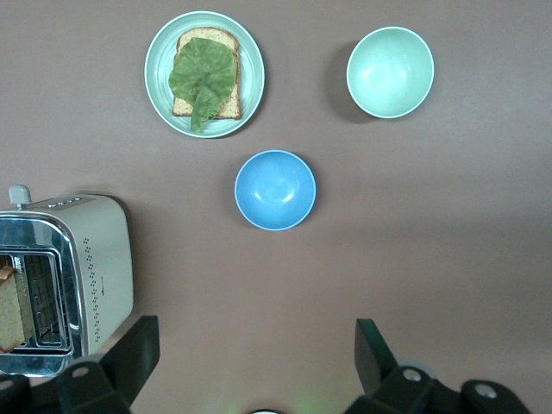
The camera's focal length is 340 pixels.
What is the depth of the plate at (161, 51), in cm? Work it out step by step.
Real size ≈ 20.0 cm
Opposite edges: (144, 74), (264, 74)
Size in pixels = 264 − 144 = 120 px
Distance from the camera = focal length × real size ÷ size in pixels = 340 × 20.0 ÷ 120 = 56.7 cm
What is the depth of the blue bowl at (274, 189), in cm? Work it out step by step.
Real size ≈ 13.6 cm
Opposite edges: (275, 150), (275, 230)
Size in pixels = 230 − 150 = 80 px
Distance from the camera = focal length × real size ÷ size in pixels = 340 × 13.6 ÷ 80 = 57.8 cm
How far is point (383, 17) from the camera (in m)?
0.550
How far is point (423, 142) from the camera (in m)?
0.588
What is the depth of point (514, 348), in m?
0.661
